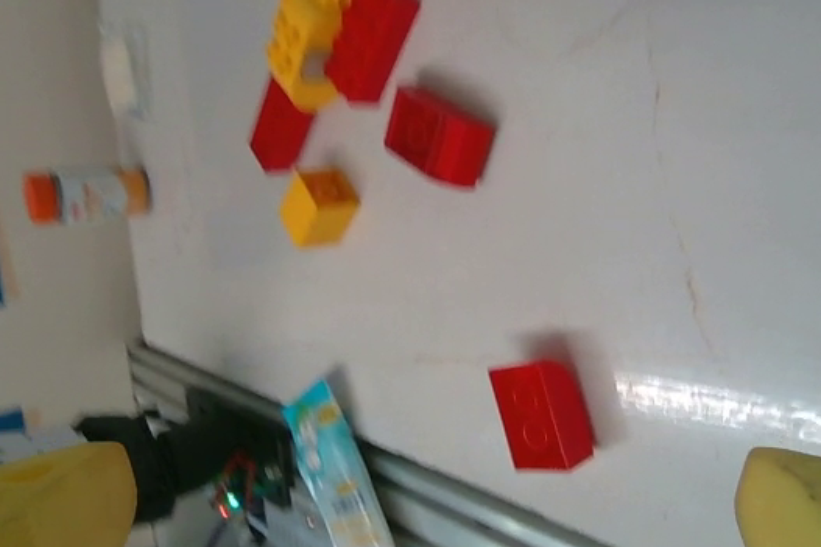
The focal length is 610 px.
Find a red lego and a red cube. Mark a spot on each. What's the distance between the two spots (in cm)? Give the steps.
Red lego: pixel (539, 395), depth ≈ 26.2 cm
Red cube: pixel (446, 142), depth ≈ 28.6 cm
Gap across the image ≈ 11.9 cm
Depth gap = 28.6 − 26.2 = 2.4 cm
Total distance = √(gap across the image² + depth gap²) = √(11.9² + 2.4²) = 12.1 cm
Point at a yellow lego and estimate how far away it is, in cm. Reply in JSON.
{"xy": [321, 204], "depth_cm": 35.8}
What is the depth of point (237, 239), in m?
0.512
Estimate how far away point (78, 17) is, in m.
0.746
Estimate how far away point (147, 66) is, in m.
0.613
